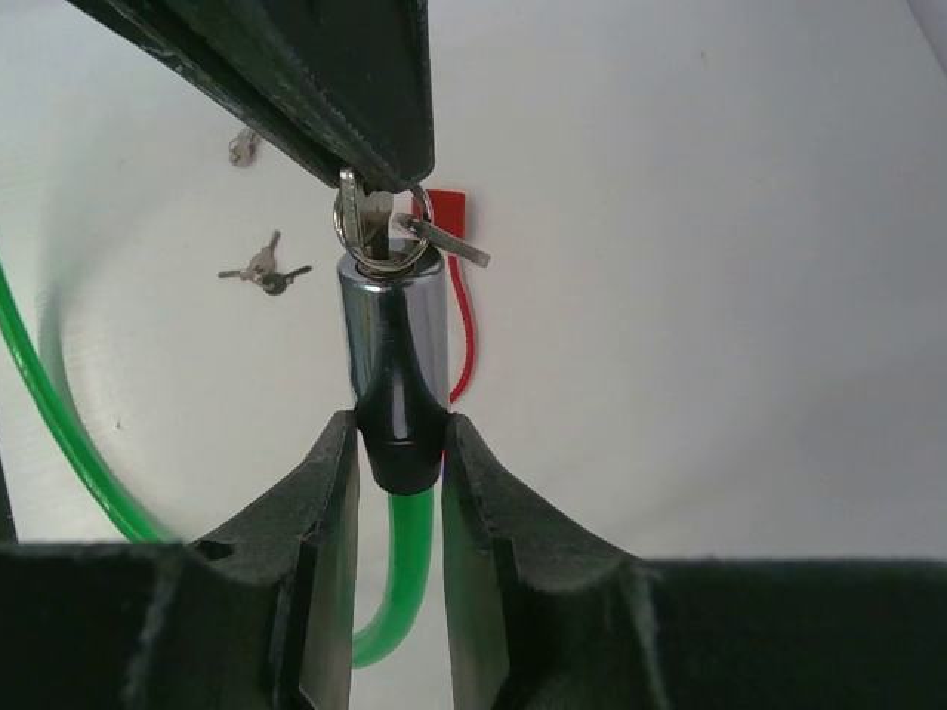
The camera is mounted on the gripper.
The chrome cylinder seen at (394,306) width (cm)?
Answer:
2.0 cm.
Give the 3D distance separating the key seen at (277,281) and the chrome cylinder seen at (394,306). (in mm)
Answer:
300 mm.
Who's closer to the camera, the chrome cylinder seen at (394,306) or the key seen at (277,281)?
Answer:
The chrome cylinder.
